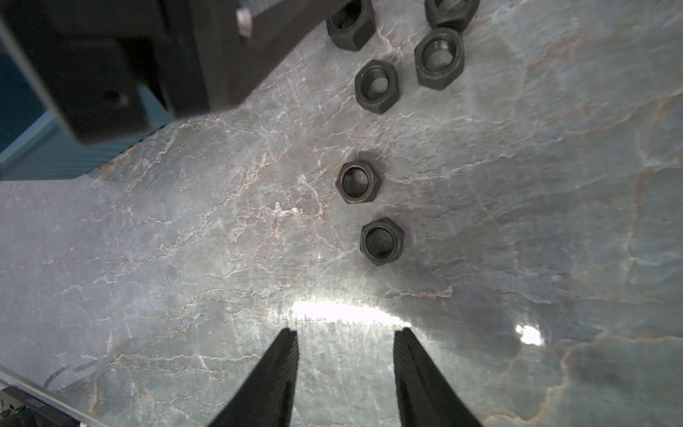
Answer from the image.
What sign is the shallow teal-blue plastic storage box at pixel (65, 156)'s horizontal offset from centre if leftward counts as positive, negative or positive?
Positive.
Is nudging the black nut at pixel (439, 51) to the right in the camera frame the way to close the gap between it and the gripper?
No.
